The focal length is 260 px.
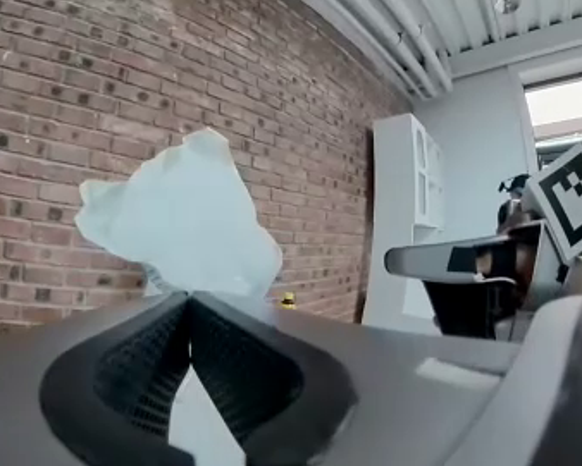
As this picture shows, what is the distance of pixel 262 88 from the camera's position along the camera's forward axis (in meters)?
1.041

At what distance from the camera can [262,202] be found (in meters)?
1.088

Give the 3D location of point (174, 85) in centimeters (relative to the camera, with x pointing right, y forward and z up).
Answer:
(-37.1, 72.1, 50.2)

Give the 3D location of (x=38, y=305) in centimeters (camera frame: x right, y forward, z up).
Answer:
(-64.7, 49.7, -24.8)

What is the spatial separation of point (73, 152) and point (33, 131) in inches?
5.04

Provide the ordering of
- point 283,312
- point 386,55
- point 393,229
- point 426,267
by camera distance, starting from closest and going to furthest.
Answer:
1. point 283,312
2. point 426,267
3. point 393,229
4. point 386,55

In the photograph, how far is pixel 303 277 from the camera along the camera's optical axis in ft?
4.447

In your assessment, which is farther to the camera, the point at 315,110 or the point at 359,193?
the point at 359,193

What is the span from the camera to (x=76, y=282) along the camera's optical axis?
1.881 ft

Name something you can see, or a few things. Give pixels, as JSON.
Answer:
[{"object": "tissue", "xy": [179, 217]}]

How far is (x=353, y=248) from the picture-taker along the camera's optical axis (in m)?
1.732

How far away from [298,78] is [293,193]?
2.013 feet

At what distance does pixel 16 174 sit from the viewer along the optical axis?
0.402 metres

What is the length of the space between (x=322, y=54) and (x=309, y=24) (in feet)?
0.667

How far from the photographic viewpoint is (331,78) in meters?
1.491

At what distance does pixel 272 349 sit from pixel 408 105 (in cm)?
332.7

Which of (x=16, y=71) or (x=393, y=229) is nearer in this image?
(x=16, y=71)

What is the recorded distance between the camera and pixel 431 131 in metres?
2.837
